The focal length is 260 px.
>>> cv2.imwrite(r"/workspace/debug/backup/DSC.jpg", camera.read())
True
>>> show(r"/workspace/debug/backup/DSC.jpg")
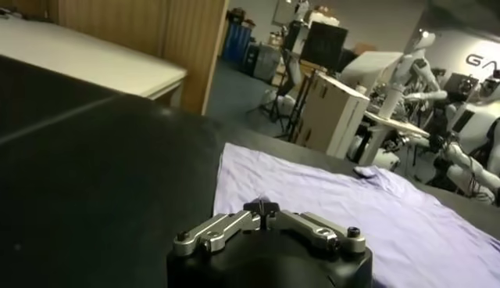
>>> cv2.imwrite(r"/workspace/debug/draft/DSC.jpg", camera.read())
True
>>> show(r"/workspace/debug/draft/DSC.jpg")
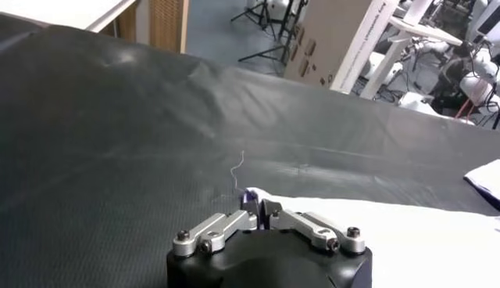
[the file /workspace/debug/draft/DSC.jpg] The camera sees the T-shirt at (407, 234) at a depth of 25.6 cm.
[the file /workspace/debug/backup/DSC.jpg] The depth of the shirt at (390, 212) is 48.3 cm.
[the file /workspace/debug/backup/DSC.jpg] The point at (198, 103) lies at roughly 114.7 cm from the camera.
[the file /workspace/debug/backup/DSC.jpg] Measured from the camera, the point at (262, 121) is 341.3 cm away.
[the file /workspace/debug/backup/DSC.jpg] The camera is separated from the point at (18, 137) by 35.8 cm.
